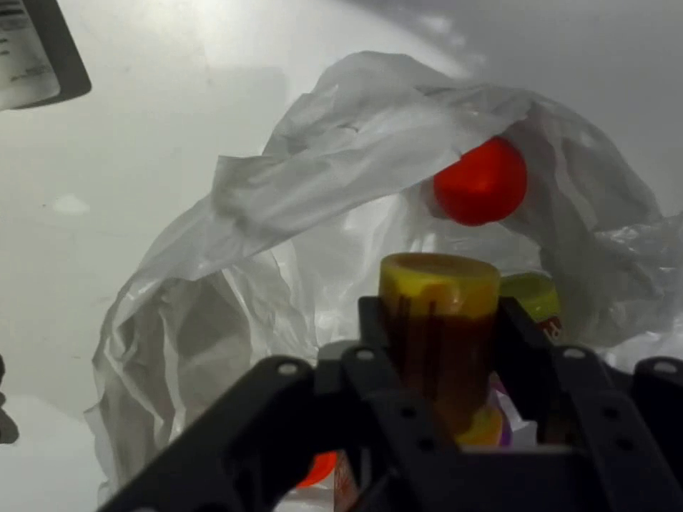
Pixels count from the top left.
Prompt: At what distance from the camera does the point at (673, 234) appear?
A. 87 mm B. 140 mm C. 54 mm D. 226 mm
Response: D

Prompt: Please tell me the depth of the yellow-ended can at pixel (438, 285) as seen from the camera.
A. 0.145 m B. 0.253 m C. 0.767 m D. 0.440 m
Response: A

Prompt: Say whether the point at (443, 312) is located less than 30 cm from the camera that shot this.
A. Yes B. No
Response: A

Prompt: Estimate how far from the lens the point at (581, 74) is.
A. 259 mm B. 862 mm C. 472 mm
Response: A

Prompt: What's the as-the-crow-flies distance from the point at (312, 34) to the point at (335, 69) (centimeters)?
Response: 1.9 cm

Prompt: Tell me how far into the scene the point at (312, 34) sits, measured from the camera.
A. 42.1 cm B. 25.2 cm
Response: B

